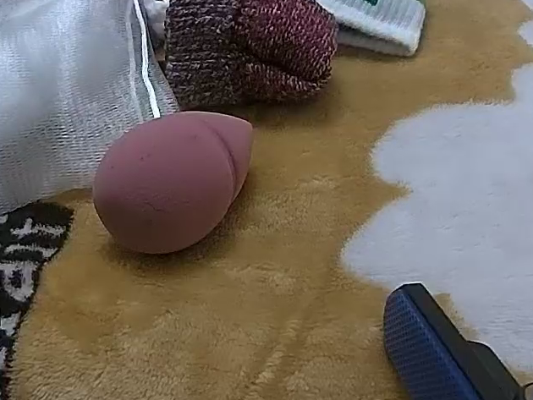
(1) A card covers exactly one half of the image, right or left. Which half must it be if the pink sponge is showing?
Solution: right
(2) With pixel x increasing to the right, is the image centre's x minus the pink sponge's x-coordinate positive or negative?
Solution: positive
